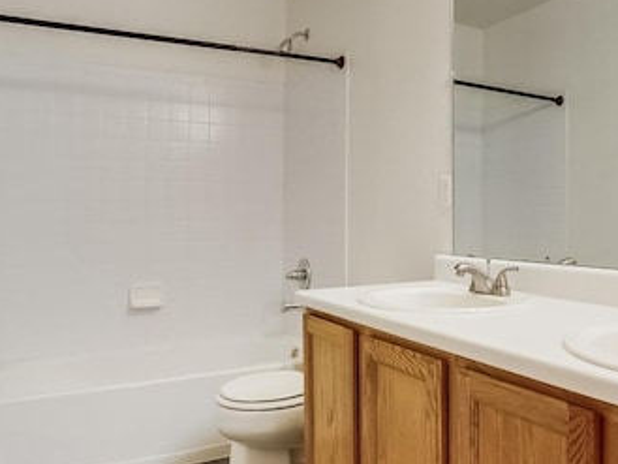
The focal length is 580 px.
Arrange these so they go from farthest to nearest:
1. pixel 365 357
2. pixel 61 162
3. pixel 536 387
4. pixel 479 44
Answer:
pixel 61 162, pixel 479 44, pixel 365 357, pixel 536 387

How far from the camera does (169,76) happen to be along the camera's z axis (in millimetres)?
3216

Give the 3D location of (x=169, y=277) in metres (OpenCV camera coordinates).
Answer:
(-0.72, 0.24, 3.24)

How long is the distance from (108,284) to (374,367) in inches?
81.5

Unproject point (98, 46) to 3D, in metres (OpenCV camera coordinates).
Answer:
(-1.04, -0.95, 3.10)

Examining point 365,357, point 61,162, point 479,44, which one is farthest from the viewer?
point 61,162

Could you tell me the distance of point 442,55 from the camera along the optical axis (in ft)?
6.62

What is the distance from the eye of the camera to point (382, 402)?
54.8 inches

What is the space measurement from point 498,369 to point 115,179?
2.53 metres

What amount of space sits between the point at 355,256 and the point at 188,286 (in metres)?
1.09

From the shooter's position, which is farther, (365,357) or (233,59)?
(233,59)

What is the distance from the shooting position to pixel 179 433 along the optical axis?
2581mm

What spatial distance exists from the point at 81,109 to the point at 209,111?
63cm

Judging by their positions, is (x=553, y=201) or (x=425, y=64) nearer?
(x=553, y=201)

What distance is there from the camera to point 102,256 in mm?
3112

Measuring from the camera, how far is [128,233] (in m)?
3.16

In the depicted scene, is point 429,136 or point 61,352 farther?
point 61,352

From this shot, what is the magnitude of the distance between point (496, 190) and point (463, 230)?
195 millimetres

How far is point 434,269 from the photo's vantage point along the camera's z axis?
2053 millimetres

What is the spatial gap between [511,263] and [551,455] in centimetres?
90

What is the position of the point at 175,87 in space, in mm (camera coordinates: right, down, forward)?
(-696, -780, 3233)

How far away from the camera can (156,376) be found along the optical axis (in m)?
3.06

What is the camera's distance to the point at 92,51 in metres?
3.09
